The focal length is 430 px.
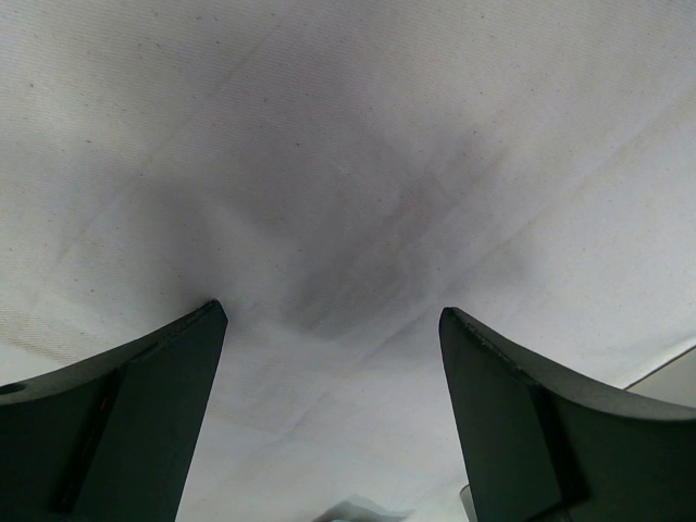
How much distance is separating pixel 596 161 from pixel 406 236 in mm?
69

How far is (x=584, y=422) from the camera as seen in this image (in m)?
0.060

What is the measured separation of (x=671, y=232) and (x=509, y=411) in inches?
5.22

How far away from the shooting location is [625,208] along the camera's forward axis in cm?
15.7

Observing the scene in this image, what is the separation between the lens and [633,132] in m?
0.139

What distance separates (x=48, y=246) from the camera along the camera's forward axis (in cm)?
12.8

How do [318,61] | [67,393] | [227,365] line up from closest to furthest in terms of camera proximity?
[67,393] < [318,61] < [227,365]

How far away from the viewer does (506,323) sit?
0.183 meters

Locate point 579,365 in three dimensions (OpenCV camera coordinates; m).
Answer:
(0.116, 0.051, 0.210)

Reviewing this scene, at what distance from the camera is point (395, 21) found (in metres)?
0.109

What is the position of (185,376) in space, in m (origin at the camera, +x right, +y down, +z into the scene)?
(-0.044, 0.031, 0.116)

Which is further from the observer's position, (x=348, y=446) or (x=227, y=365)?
(x=348, y=446)

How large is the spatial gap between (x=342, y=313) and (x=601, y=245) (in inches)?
4.15

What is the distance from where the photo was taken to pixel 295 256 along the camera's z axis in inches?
5.70

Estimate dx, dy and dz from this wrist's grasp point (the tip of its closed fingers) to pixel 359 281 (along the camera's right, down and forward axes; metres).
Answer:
(0.011, -0.011, 0.007)

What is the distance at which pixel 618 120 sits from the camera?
0.135 m

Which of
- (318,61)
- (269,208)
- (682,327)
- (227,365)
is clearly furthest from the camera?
(682,327)

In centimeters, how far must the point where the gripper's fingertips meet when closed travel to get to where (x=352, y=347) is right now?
3.2

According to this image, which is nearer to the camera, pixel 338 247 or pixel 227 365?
pixel 338 247

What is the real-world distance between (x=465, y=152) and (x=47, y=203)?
0.410 ft

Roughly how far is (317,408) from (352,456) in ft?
0.159

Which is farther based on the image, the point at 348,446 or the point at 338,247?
the point at 348,446

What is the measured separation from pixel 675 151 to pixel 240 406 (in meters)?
0.194

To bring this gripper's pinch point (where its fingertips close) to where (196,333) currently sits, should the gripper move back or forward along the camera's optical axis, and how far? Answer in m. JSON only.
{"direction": "back", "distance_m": 0.026}

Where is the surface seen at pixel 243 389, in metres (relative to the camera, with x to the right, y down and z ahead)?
(-0.044, 0.053, 0.179)

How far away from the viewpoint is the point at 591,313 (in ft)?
0.618

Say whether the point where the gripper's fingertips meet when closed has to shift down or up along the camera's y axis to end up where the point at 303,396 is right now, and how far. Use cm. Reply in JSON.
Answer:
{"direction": "down", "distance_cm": 4.1}
